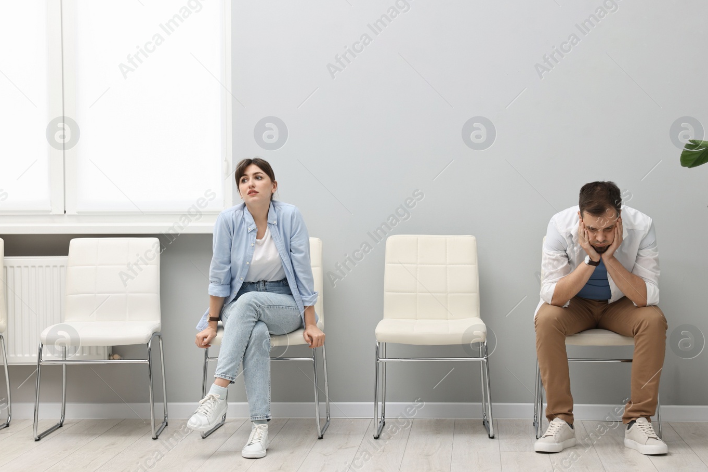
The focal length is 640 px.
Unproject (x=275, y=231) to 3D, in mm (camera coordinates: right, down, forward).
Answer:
(-324, -20, 2655)

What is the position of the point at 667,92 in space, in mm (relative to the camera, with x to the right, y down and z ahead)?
(1423, -651, 2868)

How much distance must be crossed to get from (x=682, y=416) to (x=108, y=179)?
2.92 metres

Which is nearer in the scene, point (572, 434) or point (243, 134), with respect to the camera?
point (572, 434)

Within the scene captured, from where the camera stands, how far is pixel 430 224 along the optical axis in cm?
301

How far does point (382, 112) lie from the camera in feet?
9.88

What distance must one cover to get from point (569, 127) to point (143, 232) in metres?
2.05

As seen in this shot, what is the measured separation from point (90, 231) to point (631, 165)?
99.6 inches

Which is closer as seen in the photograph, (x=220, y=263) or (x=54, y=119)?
(x=220, y=263)

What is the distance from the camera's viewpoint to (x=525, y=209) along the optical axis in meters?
2.96

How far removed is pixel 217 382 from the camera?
8.08ft

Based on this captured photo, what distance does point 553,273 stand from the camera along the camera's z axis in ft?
8.37

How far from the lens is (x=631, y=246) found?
2529 millimetres

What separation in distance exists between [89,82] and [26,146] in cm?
45

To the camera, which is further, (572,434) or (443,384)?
(443,384)

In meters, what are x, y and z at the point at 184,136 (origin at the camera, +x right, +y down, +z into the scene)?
(-0.83, -0.48, 3.16)

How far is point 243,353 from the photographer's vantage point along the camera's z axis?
99.1 inches

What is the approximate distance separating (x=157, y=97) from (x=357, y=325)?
1472 millimetres

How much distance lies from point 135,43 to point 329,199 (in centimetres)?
122

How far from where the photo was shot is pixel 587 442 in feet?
8.35

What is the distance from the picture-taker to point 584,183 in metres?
2.92
